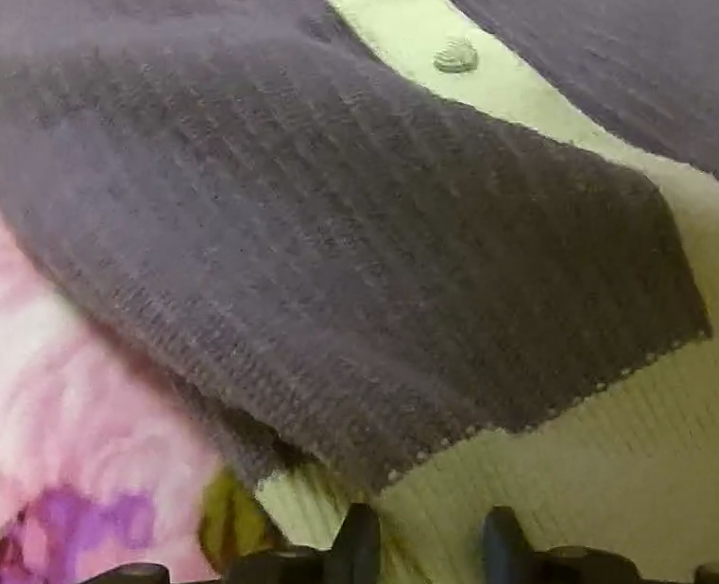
How far apart, point to point, are the point at x=193, y=273 and the point at x=141, y=231? (in millimeters) No need to be exact.

25 mm

How far from the camera would you say the point at x=646, y=277 is? (in millimeters) No need to be exact.

163 mm

In three-dimensional space, how far apart are the point at x=229, y=81 and the point at x=209, y=146? (in millimeters) No need to be exact.

20 mm

I need the actual distance from the point at x=646, y=277 to the point at x=560, y=159, not the on-screen one. (in millimeters) No need to be exact.

37 mm

